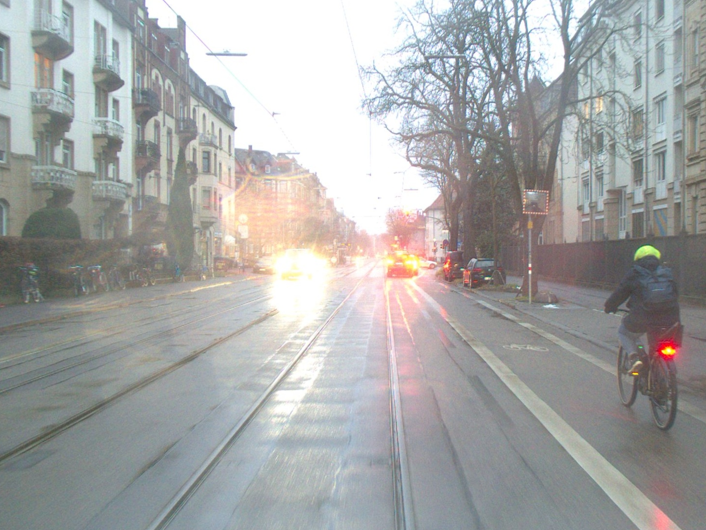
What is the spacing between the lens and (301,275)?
51748mm

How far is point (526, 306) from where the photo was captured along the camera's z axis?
2364 cm

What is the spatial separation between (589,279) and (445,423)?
30696 mm

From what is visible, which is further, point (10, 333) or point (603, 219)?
point (603, 219)

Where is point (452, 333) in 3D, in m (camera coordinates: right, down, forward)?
(1.95, 1.28, 15.33)

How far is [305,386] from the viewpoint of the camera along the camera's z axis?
936cm

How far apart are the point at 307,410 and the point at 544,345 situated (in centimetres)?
707

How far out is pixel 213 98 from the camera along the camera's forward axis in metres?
80.1

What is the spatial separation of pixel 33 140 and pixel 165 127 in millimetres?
23835

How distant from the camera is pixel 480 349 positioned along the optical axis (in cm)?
1300

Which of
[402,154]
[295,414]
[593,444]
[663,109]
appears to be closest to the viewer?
[593,444]

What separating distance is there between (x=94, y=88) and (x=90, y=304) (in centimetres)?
2452

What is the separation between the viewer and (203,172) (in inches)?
2893

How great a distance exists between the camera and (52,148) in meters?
40.8

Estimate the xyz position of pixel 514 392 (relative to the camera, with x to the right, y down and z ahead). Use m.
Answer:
(1.85, 1.39, 8.97)

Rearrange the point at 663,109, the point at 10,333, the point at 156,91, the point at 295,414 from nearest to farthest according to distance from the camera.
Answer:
the point at 295,414, the point at 10,333, the point at 663,109, the point at 156,91

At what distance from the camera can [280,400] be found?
8496 millimetres

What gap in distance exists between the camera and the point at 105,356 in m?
12.5

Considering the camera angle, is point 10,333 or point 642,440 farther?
point 10,333

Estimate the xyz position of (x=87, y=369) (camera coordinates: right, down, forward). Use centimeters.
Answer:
(-359, 135, 1091)

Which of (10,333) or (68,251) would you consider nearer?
(10,333)

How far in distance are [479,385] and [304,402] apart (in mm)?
2269

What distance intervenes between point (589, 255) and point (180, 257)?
21.6m
